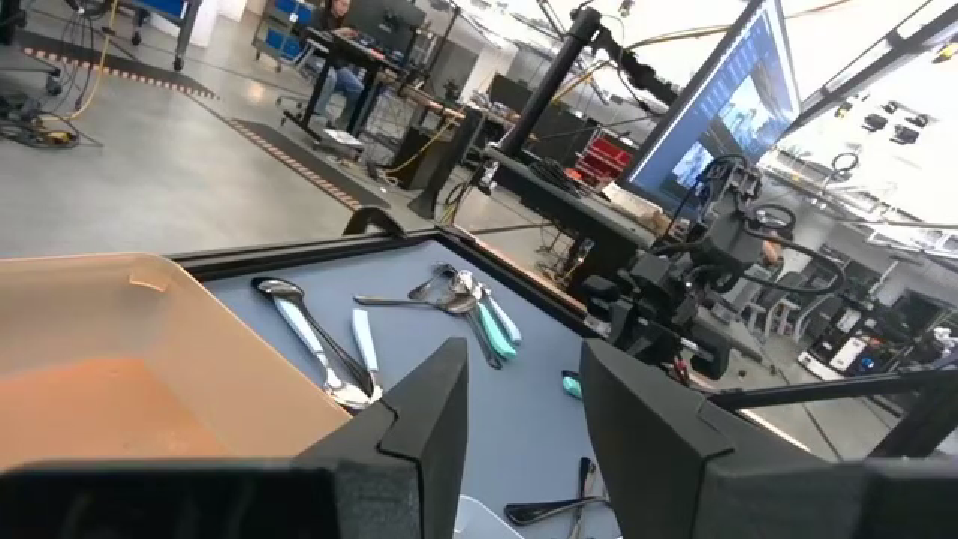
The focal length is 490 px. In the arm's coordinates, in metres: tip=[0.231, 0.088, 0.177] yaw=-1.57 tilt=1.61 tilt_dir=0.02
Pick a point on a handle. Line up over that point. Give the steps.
Handle: pixel (500, 345)
Spot straight below the gripper: below the picture
Gap right in the picture: about 0.097 m
Gap up in the picture: about 0.403 m
Picture right, in the arm's axes = (cos(yaw), sin(yaw)) = (cos(-1.57), sin(-1.57)) = (0.001, -1.000)
Picture up, in the arm's axes = (-sin(yaw), cos(yaw)) = (1.000, 0.001)
Move = gap right * picture right + gap up * picture up = 0.097 * (0.001, -1.000) + 0.403 * (1.000, 0.001) = (0.403, -0.097) m
New position = tip + move = (0.231, 0.088) + (0.403, -0.097) = (0.634, -0.009) m
Length of the move = sqrt(0.403^2 + (-0.097)^2) = 0.415 m
Lined up to begin with (within 0.02 m)? 0.415 >= 0.02, so no
